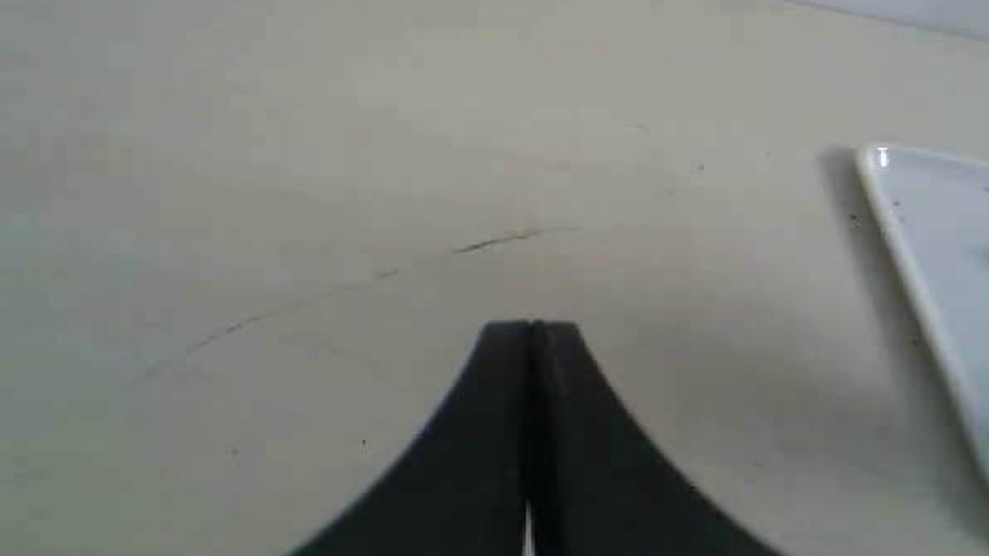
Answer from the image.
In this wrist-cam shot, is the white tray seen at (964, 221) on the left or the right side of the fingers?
right

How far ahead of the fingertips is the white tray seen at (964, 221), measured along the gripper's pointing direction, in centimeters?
about 34.5 cm

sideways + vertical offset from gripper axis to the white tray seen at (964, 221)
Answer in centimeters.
25.7 cm right, then 13.1 cm down

